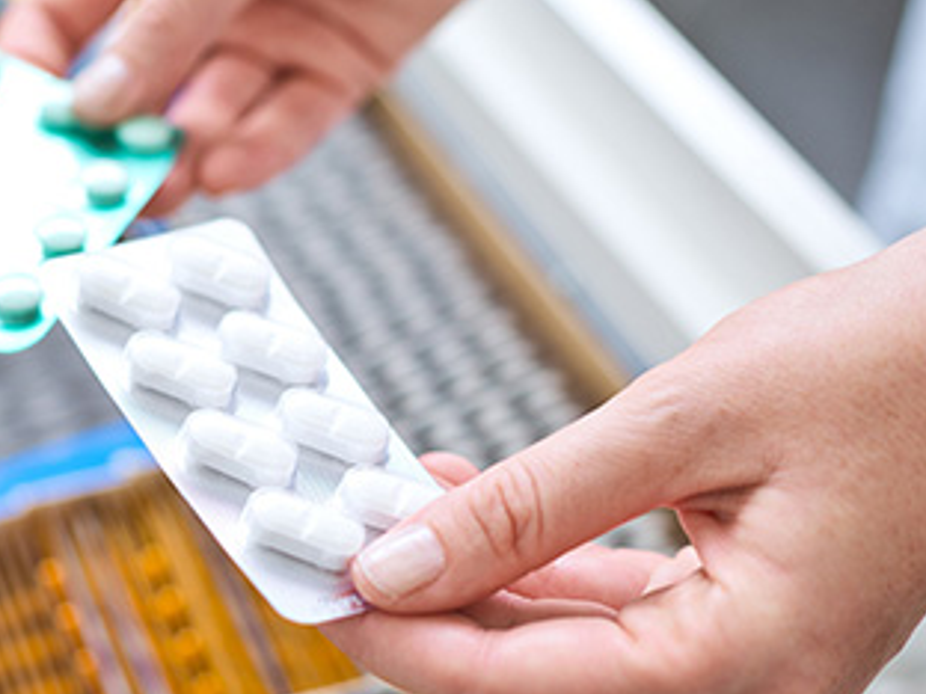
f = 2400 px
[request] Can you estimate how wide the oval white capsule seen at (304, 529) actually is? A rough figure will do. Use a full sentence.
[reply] Side to side, the width of the oval white capsule seen at (304, 529) is about 10 mm.
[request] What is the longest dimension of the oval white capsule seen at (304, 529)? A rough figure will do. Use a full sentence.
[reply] The span of the oval white capsule seen at (304, 529) along its longest direction is 20 mm.
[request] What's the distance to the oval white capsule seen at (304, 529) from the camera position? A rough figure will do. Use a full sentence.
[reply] The distance from the camera to the oval white capsule seen at (304, 529) comes out to 396 mm.
